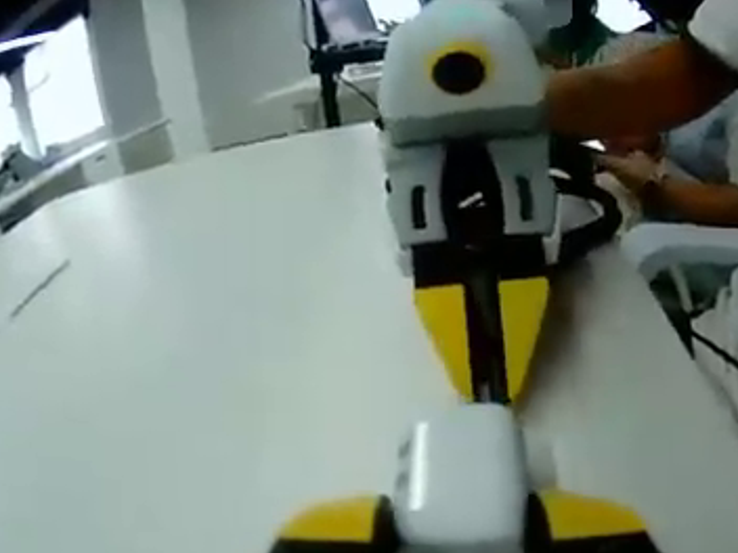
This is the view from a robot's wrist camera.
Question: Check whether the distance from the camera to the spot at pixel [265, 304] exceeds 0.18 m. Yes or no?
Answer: yes

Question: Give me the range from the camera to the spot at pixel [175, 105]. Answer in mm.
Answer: 3794 mm

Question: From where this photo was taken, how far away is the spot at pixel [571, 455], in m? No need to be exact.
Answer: 0.14 m

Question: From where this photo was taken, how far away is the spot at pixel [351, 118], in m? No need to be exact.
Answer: 2.22 m

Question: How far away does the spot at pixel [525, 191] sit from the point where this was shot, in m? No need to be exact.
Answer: 0.19 m

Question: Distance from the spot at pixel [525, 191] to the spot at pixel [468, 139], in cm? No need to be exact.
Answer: 4 cm

